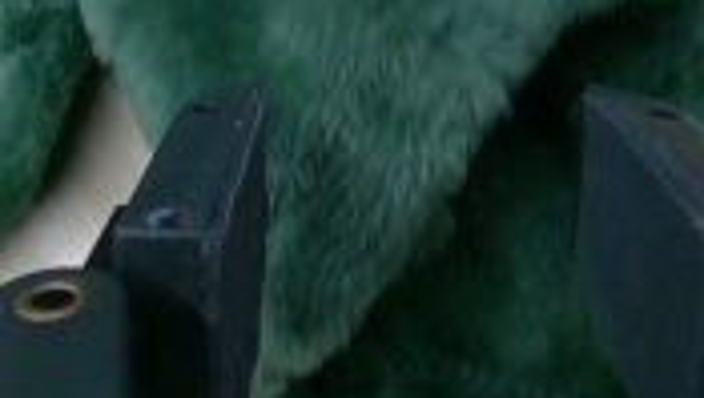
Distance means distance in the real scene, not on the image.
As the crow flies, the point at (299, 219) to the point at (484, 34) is 0.037 metres.
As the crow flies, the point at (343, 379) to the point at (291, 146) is 0.050 metres.
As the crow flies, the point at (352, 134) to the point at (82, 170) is 0.088 metres.
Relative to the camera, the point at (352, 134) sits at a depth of 0.122 metres.
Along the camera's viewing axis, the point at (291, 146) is 0.127 metres out.
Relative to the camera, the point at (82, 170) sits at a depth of 0.188 metres.
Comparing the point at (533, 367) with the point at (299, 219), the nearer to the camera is the point at (299, 219).
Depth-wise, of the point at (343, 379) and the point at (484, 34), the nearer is the point at (484, 34).
